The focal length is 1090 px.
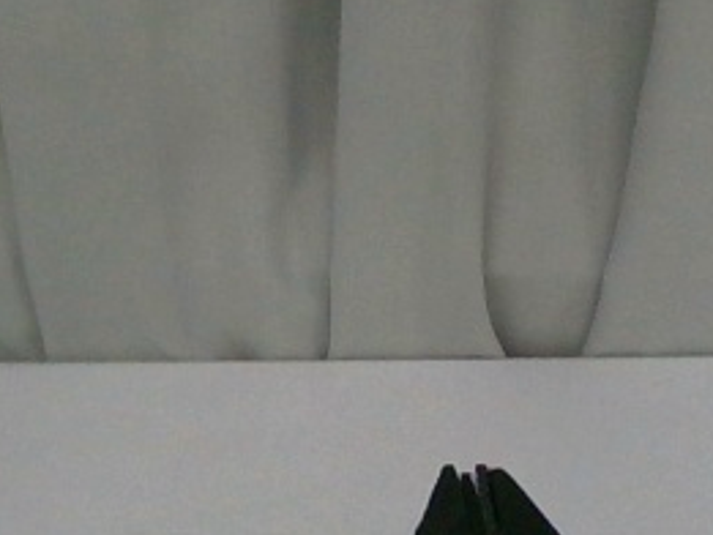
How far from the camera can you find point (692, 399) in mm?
521

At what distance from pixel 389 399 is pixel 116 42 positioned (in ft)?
0.695

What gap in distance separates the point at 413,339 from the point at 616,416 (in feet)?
0.333

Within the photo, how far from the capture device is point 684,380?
53.3cm

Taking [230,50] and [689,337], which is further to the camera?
[689,337]

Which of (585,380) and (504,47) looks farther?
(585,380)

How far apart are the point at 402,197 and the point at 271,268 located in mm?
75

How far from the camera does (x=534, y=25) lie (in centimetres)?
42.9

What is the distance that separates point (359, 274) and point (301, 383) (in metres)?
0.071

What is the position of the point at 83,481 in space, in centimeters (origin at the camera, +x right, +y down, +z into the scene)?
(-12.0, 9.4, 47.6)

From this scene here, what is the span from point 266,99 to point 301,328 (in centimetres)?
13.1

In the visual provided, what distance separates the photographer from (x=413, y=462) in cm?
48.6

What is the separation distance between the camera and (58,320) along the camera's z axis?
0.526 meters

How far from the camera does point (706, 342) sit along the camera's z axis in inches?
21.03

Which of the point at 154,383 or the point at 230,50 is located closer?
the point at 230,50

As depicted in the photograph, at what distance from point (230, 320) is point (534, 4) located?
0.688ft

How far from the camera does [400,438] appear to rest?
500 millimetres

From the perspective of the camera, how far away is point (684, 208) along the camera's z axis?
0.470 metres

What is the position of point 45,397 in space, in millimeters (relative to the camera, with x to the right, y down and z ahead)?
(-150, 63, 525)

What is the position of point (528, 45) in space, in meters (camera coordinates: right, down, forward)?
(0.069, -0.089, 0.434)

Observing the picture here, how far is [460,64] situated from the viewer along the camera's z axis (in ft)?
1.388
